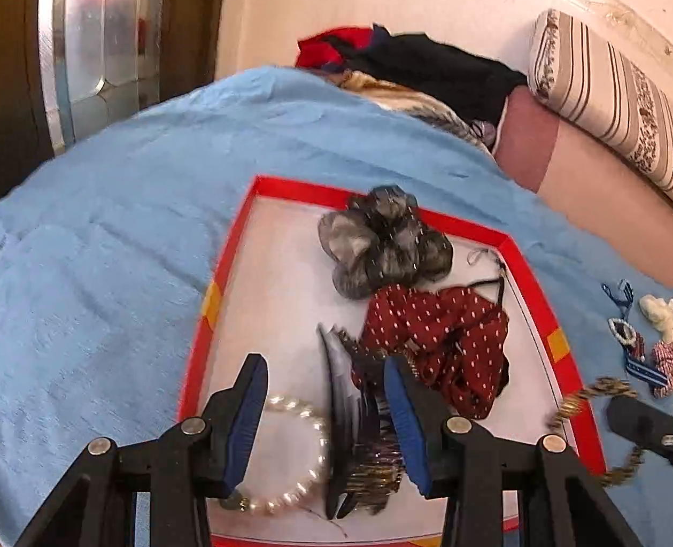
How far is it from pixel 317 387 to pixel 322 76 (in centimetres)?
57.7

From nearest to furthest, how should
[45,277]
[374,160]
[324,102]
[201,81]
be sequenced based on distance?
[45,277], [374,160], [324,102], [201,81]

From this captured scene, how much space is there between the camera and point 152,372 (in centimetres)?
15.8

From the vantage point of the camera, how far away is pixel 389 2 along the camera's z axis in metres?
0.652

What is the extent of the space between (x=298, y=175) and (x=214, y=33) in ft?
2.709

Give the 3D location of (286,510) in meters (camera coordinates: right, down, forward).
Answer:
(-0.023, 0.114, 0.126)

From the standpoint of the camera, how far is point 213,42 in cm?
78.3

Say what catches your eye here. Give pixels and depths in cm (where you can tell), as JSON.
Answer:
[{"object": "dark feathered hair clip", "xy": [357, 433], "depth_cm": 13.4}, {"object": "striped bolster", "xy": [639, 123]}, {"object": "pearl bracelet", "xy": [303, 460]}, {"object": "grey scrunchie", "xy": [383, 243], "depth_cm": 21.9}, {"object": "dark red dotted scrunchie", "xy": [436, 337], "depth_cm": 16.7}, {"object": "small pearl ring", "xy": [620, 330]}]

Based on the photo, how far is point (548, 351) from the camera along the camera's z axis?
0.231 m

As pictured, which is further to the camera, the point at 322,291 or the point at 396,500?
the point at 322,291

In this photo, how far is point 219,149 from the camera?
0.353 meters

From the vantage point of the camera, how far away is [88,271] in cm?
18.9

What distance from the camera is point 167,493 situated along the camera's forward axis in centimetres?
5.0

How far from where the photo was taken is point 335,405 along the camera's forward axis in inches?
6.11

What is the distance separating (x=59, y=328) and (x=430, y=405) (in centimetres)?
21.8

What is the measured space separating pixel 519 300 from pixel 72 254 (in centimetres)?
39.0

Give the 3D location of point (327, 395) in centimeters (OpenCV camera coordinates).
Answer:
(-0.5, 6.7, 17.1)

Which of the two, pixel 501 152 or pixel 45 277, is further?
pixel 501 152
